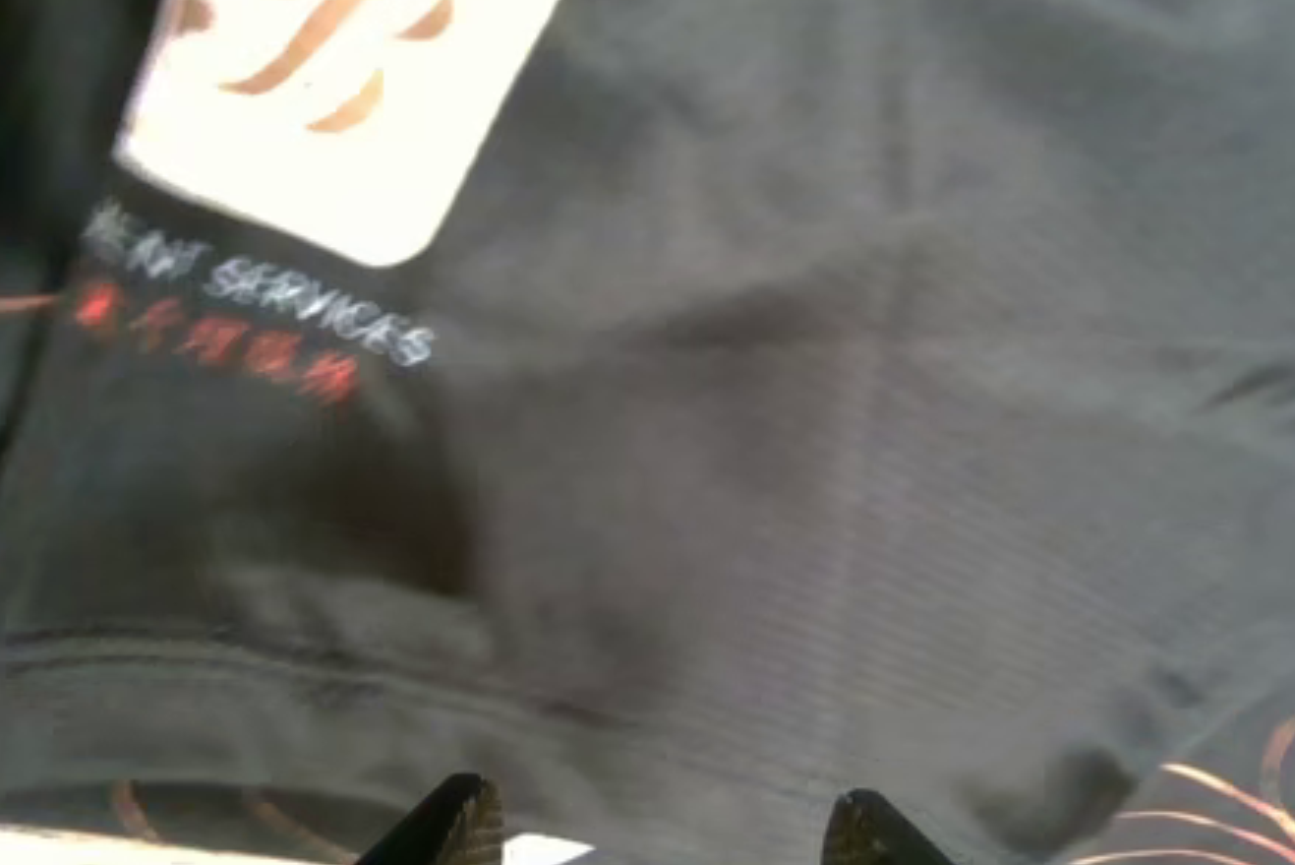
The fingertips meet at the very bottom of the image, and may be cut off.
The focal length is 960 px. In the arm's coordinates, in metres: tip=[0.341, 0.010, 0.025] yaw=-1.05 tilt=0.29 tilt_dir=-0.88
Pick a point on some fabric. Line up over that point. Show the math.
Fabric: pixel (977, 346)
Spot straight below the gripper: (588, 639)
Gap right in the image ≈ 0.052 m
Gap up in the image ≈ 0.037 m
Image right, in the arm's axes = (cos(yaw), sin(yaw)) = (cos(-1.05), sin(-1.05)) = (0.498, -0.867)
Image up, in the arm's axes = (-sin(yaw), cos(yaw)) = (0.867, 0.498)
Move = gap right * image right + gap up * image up = 0.052 * (0.498, -0.867) + 0.037 * (0.867, 0.498) = (0.058, -0.027) m
Goal = tip + move = (0.341, 0.010) + (0.058, -0.027) = (0.399, -0.017) m
Length of the move = sqrt(0.058^2 + (-0.027)^2) = 0.064 m
Lined up before the move (within 0.02 m)? 0.064 >= 0.02, so no
